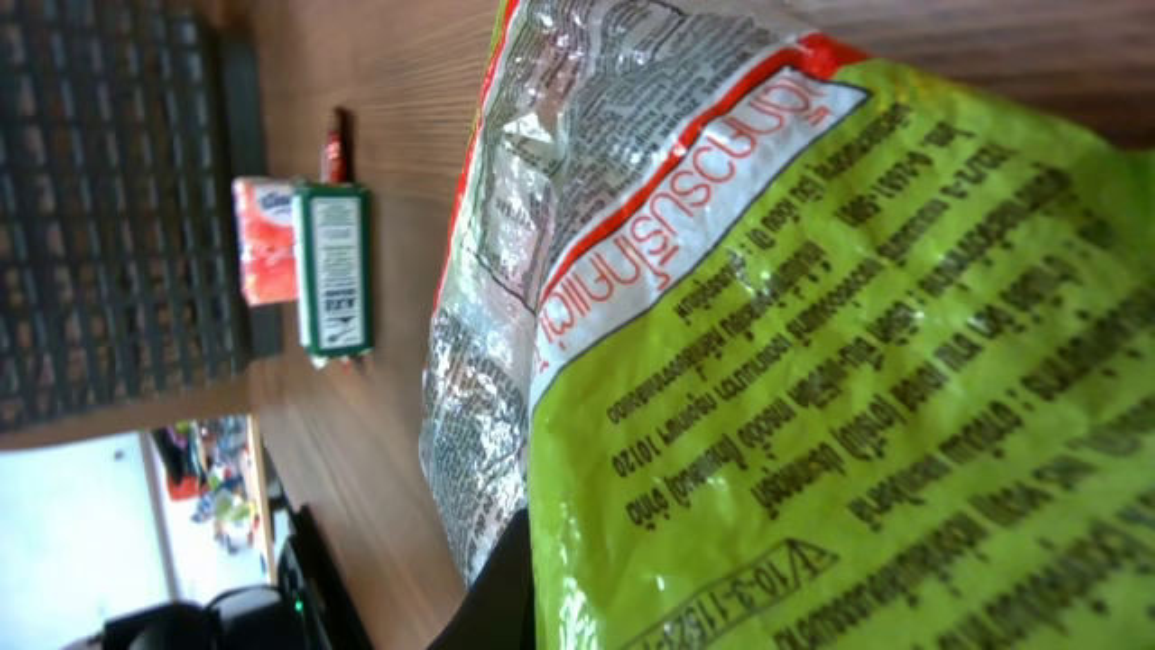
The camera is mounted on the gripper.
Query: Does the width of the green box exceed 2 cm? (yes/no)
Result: Yes
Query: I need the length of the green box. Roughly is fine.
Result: 9 cm
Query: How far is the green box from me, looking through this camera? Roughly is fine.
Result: 30 cm
